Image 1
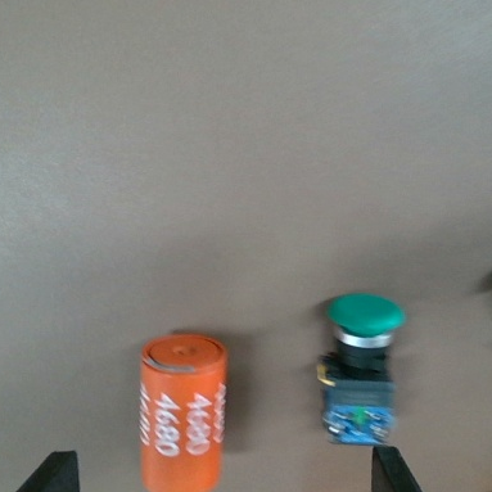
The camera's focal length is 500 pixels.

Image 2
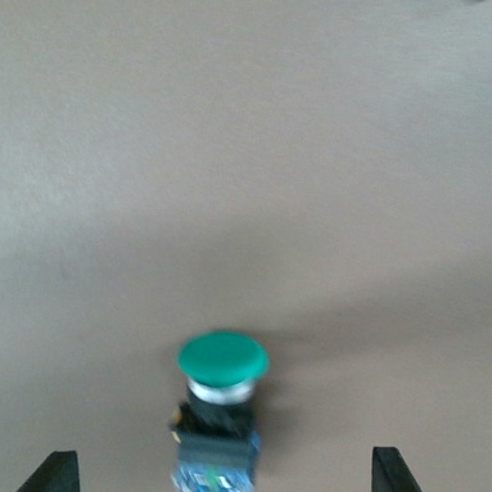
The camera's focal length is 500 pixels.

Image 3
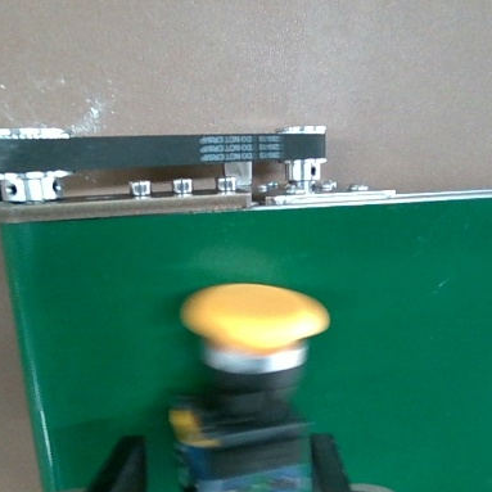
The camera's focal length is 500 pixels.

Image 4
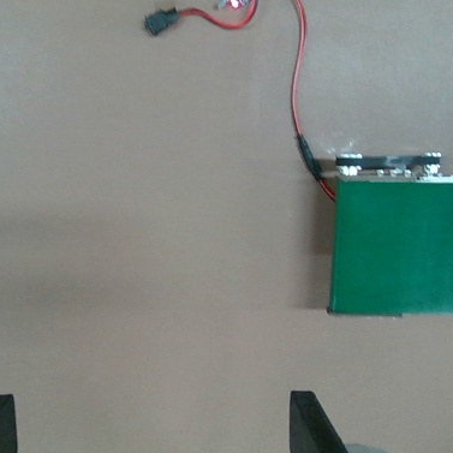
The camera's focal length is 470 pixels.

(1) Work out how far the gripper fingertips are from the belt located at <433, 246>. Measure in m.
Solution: Roughly 0.439m.
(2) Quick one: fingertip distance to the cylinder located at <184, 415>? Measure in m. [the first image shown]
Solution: Roughly 0.096m.
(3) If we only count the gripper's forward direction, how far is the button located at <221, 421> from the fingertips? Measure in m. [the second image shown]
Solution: Roughly 0.050m.
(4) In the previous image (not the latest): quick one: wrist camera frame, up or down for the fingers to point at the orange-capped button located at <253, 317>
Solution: Up.
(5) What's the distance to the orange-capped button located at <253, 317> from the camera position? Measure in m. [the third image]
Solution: Roughly 0.159m.
